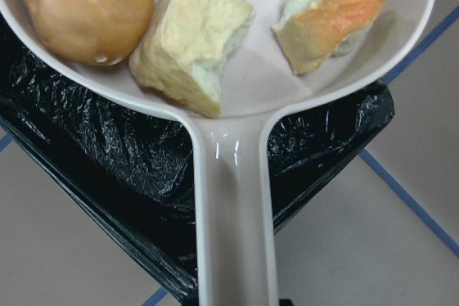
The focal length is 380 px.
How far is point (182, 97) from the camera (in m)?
0.207
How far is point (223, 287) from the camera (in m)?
0.148
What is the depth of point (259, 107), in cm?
21.6
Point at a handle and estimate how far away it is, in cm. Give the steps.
Position in the image: (236, 263)
Edge pixels: (197, 254), (273, 250)
Size in the image = sqrt((273 - 197)**2 + (254 - 250)**2) = 76 px
Actual size ~ 2.9 cm
Depth = focal length * actual size / size in the image = 380 * 2.9 / 76 = 14.5 cm
